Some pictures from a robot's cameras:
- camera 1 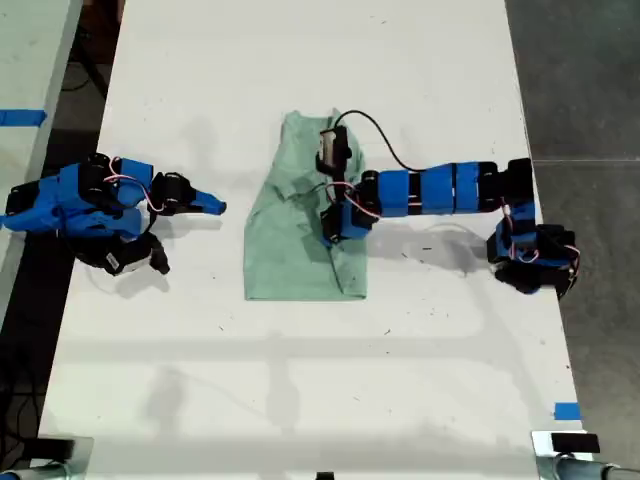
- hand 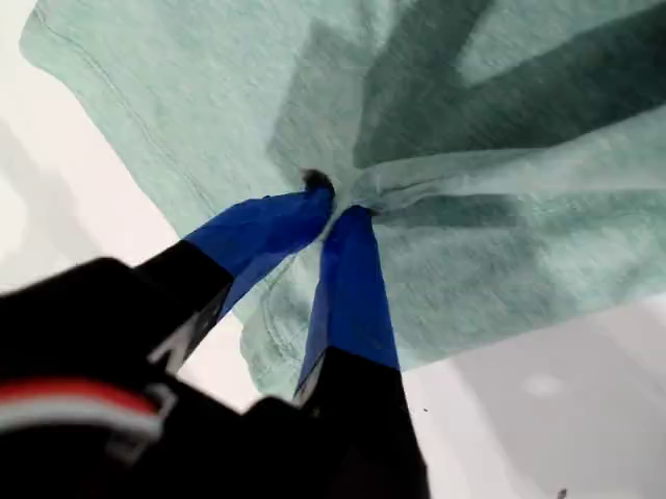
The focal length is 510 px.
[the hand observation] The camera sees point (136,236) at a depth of 0.298m.
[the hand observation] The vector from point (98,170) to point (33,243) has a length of 0.118m.
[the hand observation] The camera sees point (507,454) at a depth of 0.223m.
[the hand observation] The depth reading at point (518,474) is 0.225m.
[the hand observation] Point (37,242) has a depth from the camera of 0.363m.
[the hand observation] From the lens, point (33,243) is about 0.367m away.
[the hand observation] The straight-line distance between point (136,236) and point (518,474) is 0.234m.
